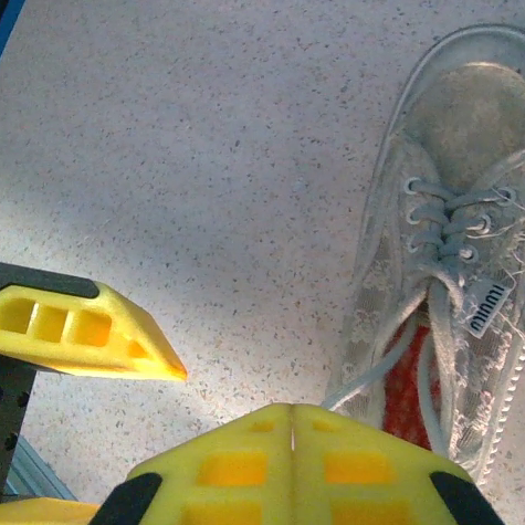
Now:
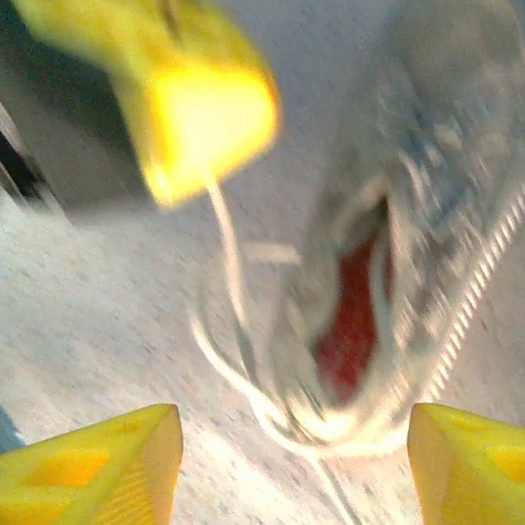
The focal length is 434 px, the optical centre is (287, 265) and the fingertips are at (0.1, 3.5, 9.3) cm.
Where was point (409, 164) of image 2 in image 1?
[445, 278]
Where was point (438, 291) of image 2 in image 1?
[482, 391]
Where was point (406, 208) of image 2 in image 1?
[446, 321]
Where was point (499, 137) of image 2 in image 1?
out of view
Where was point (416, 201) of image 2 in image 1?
[455, 311]
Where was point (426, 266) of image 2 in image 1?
[470, 369]
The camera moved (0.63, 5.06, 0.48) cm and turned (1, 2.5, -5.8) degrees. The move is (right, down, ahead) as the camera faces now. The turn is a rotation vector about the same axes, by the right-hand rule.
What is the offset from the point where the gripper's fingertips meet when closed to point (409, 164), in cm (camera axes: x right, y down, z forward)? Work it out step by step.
In image 1: (445, 278)
Lens distortion: small
With the camera's turn undone = (445, 278) rotated by (-1, -2.5, 5.8) degrees = (422, 300)
Parallax in y = 300 - 164 = 136 px
Pixels from centre = 300 - 265 = 35 px
Depth = (focal length * move down - pixels from centre * move ahead) / parallax = (434 * 5.06 - 35 * 0.48) / 136 = (2196.04 - 16.8) / 136 = 2179.24 / 136 = 16.0 cm
Right of the camera = (x - centre x) * depth / focal length = (409 - 287) * 16.0 / 434 = 4.5 cm
Down from the camera = (y - centre y) * depth / focal length = (164 - 265) * 16.0 / 434 = -3.7 cm
From the fingertips = (right, down, depth) - fingertips = (4.5, -3.7, 16.0) - (0.1, 3.5, 9.3) = (4.4, -7.2, 6.7) cm
Would closing now pinch that exact spot? no
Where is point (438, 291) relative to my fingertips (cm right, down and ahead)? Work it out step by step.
In image 1: (482, 391)
Lens distortion: small
With the camera's turn undone = (482, 391) rotated by (-1, -2.5, 5.8) degrees = (447, 415)
Parallax in y = 415 - 291 = 124 px
Pixels from centre = 415 - 265 = 150 px
Depth = (focal length * move down - pixels from centre * move ahead) / parallax = (434 * 5.06 - 150 * 0.48) / 124 = (2196.04 - 72) / 124 = 2124.04 / 124 = 17.1 cm
Right of the camera = (x - centre x) * depth / focal length = (438 - 287) * 17.1 / 434 = 5.9 cm
Down from the camera = (y - centre y) * depth / focal length = (291 - 265) * 17.1 / 434 = 1.0 cm
From the fingertips = (right, down, depth) - fingertips = (5.9, 1.0, 17.1) - (0.1, 3.5, 9.3) = (5.8, -2.5, 7.8) cm
Would closing now pinch that exact spot? no
